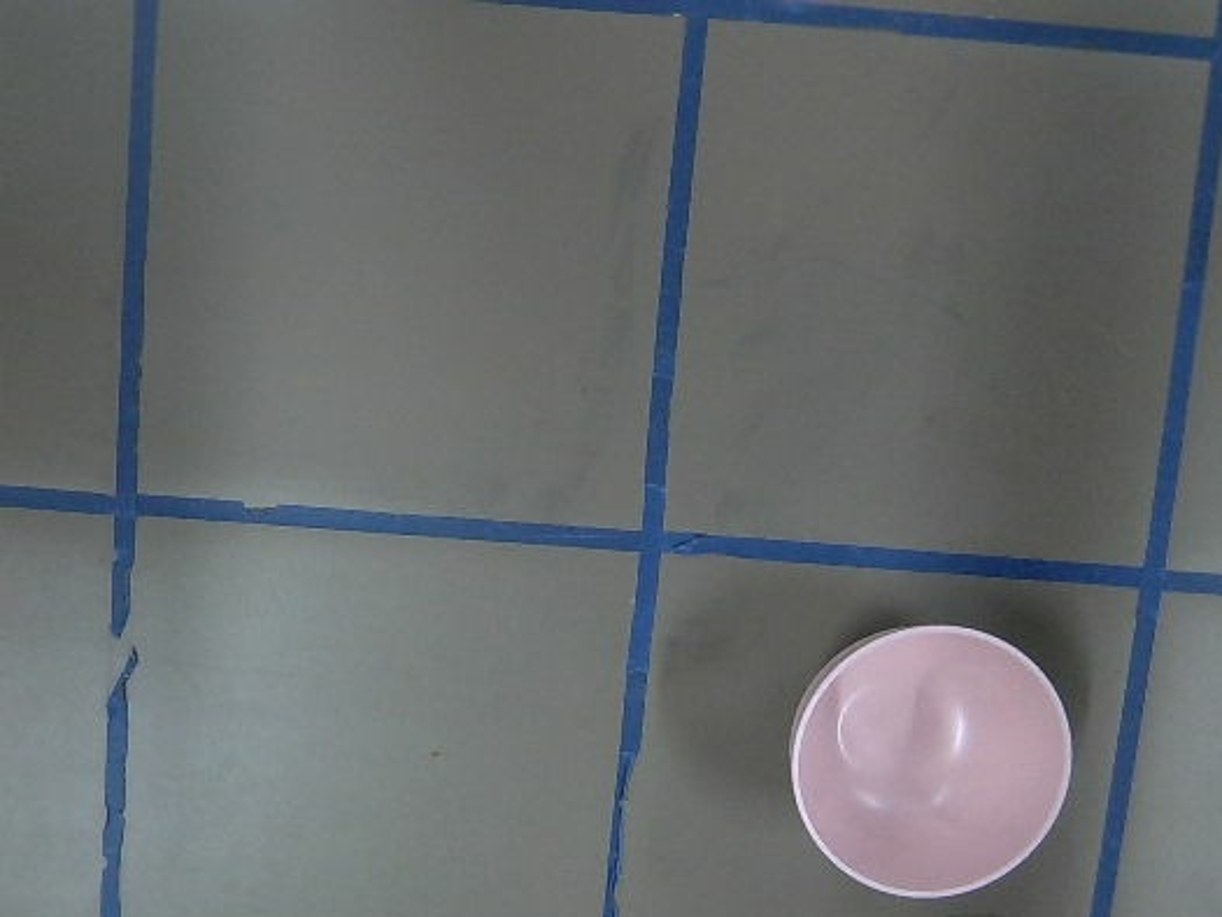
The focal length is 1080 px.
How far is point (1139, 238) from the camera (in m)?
0.48
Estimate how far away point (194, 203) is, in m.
0.48
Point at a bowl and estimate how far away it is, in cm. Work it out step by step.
Pixel: (932, 731)
Opposite edges: (792, 762), (1069, 762)
Apparent size = 1069 - 792 = 277 px
Actual size ≈ 12.0 cm
Depth = focal length * actual size / apparent size = 1080 * 12.0 / 277 = 46.8 cm
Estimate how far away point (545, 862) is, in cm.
52.0
